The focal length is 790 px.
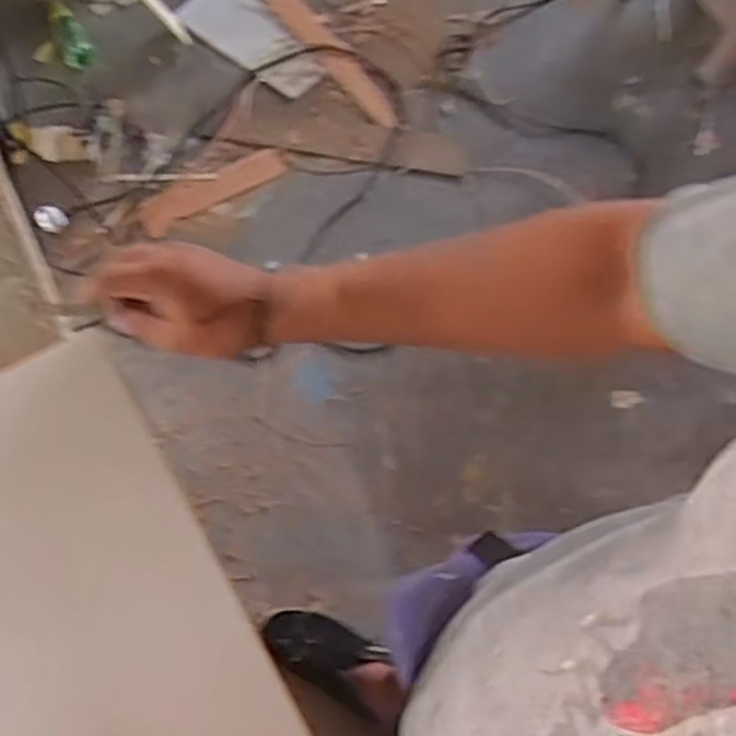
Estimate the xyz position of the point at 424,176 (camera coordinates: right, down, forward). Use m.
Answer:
(0.101, -0.399, 1.640)

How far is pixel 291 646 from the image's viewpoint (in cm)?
124.4

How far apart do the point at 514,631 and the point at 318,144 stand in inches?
53.66

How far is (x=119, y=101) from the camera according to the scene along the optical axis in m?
1.58

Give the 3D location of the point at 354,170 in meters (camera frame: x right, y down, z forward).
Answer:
(-0.041, -0.411, 1.609)

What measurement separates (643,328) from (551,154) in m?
1.34

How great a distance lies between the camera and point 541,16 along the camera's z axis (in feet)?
6.04

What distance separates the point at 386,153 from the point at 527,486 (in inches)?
27.96

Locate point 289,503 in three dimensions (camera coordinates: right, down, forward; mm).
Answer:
(-147, 226, 1348)

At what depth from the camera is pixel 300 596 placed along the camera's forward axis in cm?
131.1

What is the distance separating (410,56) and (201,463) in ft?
3.32

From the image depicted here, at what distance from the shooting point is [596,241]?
0.45 metres

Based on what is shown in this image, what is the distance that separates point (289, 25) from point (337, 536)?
1.11m

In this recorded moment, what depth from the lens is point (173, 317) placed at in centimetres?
49.3

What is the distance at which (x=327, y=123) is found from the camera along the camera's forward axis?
5.406 feet

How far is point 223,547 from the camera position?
131.1 centimetres

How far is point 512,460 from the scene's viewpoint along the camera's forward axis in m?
1.49

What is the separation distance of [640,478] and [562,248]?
1141mm
